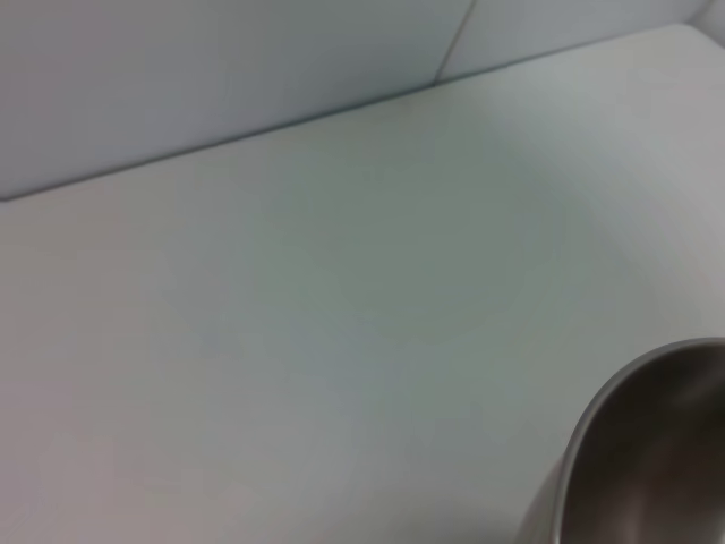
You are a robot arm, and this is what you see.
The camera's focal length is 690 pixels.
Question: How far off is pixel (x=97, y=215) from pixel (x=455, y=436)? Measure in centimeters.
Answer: approx. 19.9 centimeters

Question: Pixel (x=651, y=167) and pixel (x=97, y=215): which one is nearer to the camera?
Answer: pixel (x=97, y=215)

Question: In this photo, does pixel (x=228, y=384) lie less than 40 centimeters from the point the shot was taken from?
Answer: yes

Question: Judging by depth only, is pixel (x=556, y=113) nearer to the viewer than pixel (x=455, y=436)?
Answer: no

